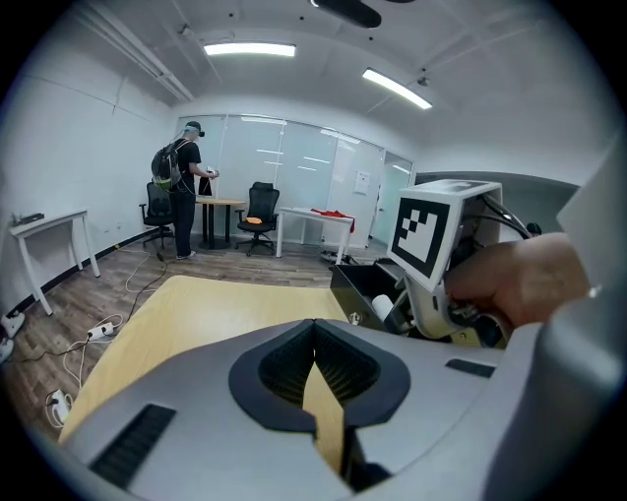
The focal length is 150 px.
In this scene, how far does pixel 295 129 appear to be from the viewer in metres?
2.263

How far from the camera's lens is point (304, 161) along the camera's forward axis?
8.245 feet

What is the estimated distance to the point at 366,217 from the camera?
126.65 inches

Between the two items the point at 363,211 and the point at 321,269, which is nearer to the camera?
the point at 321,269

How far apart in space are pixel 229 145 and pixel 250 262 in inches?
84.32

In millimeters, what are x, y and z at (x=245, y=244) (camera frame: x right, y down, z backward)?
(-1161, -100, -2421)

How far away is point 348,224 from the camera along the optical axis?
170.6 centimetres

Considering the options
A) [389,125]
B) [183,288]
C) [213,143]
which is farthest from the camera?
[389,125]

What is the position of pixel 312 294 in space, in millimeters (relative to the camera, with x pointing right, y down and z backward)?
(-2, 90, -297)

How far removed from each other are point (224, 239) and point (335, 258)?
1.966m

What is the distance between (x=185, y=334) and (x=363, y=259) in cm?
281.6

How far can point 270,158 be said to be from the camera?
2.364 m

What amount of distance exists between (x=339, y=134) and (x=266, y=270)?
2.807m

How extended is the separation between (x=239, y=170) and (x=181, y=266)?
185.9 centimetres

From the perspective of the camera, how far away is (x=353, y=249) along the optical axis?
3.238m

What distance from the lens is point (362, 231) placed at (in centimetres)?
331.9

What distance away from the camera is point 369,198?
120.92 inches

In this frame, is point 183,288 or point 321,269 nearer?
point 183,288

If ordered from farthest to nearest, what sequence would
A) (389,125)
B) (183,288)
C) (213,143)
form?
(389,125), (213,143), (183,288)

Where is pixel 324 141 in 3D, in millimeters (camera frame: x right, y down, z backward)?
(204, -2071, -2442)

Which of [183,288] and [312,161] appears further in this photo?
[312,161]

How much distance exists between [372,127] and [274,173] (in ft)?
7.555

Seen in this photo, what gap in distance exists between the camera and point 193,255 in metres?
1.695
